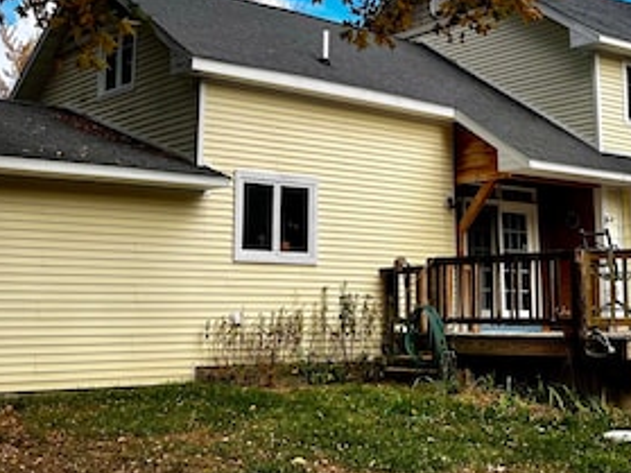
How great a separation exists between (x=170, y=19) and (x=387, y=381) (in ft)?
18.0

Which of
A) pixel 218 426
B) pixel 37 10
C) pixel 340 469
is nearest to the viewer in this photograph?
pixel 37 10

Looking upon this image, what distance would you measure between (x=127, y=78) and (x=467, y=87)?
5878mm

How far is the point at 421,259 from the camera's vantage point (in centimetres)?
1497

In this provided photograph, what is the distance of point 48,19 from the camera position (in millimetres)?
5572

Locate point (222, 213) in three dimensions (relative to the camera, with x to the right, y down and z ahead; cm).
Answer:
(-113, -29, 1308)

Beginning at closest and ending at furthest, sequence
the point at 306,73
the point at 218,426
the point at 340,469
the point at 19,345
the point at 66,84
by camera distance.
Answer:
the point at 340,469, the point at 218,426, the point at 19,345, the point at 306,73, the point at 66,84

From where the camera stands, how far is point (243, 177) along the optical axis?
13.2 m

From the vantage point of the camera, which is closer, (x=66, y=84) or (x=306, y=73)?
(x=306, y=73)

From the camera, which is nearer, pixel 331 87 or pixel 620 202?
pixel 331 87

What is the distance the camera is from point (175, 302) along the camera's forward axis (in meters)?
12.7

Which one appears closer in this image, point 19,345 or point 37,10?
point 37,10

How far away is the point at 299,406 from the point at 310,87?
477cm

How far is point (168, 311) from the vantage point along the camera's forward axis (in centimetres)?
1264

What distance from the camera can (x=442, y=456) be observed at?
8152 mm

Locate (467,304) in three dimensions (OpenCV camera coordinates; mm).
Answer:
(1859, 818, 12891)

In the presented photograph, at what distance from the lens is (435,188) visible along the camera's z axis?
49.9 ft

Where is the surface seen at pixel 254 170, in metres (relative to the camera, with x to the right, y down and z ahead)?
(-0.76, -0.84, 13.26)

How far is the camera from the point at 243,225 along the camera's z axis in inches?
520

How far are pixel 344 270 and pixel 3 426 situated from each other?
5861 mm

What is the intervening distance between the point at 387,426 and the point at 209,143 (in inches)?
195

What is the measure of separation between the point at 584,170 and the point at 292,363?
5016mm

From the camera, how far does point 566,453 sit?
8.44 meters
